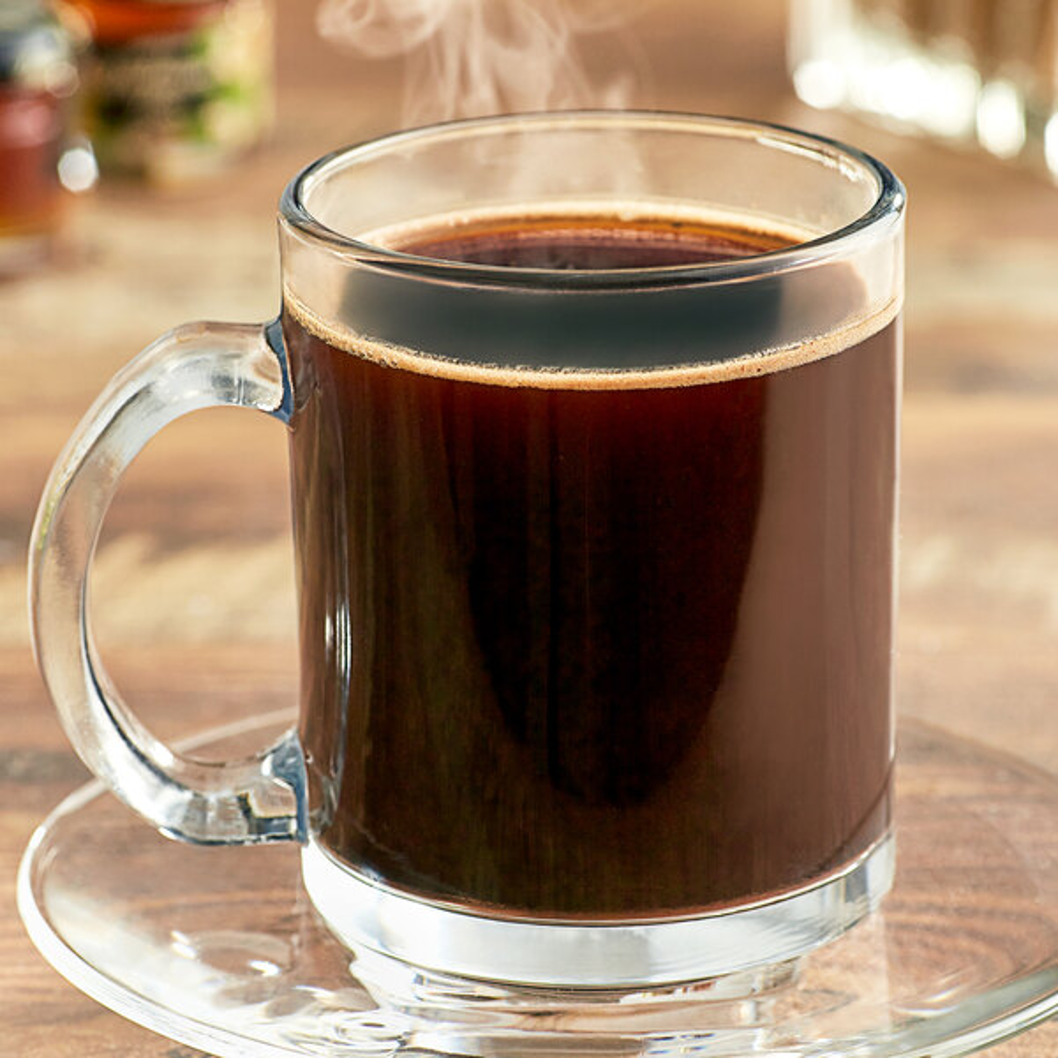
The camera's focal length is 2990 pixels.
the mug rim end-to-end length:
7.9 cm.
the black coffee span across:
8.8 cm.
the mug handle real width:
3.9 cm.
the mug base longest dimension:
7.0 cm.
longest side of the mug handle:
6.4 cm.
the mug base range from camera:
38.4 cm.
